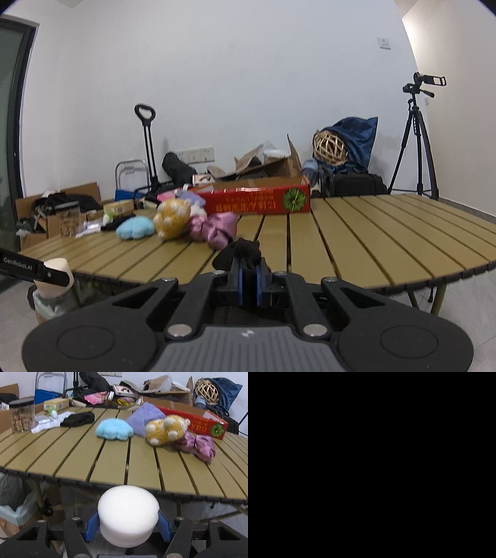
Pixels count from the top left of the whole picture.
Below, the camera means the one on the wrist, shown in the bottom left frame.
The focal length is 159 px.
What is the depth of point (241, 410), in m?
1.14
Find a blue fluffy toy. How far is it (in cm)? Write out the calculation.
Position in the image: (114, 430)
Endpoints: (96, 428), (133, 430)
Span in pixels = sqrt((133 - 96)**2 + (430 - 428)**2) = 37 px
Real span ~ 9.3 cm
Depth = focal length * real span / span in pixels = 159 * 9.3 / 37 = 40.0 cm
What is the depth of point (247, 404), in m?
1.10
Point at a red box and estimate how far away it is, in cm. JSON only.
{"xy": [200, 423], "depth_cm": 50.4}
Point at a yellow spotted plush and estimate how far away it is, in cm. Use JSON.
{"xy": [167, 429], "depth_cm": 33.2}
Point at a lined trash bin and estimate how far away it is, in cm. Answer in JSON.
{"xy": [6, 506], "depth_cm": 33.4}
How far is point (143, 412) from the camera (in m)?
0.46
